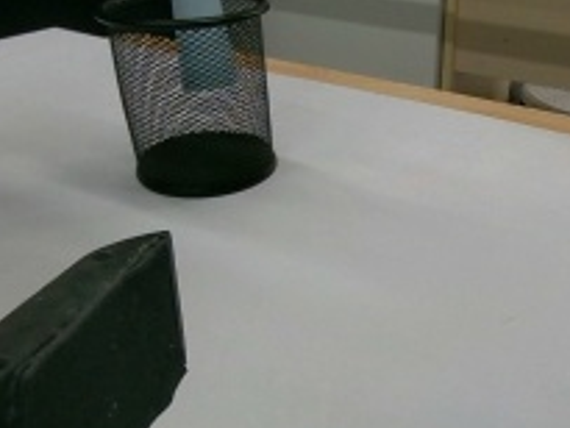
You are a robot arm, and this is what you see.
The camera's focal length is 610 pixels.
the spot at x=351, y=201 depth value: 34.0 cm
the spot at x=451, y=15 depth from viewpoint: 146.8 cm
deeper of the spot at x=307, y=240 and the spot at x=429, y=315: the spot at x=307, y=240
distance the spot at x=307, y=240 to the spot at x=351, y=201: 4.6 cm
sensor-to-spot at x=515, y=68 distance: 143.9 cm
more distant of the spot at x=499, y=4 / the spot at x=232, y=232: the spot at x=499, y=4
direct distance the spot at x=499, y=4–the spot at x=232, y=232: 130.4 cm
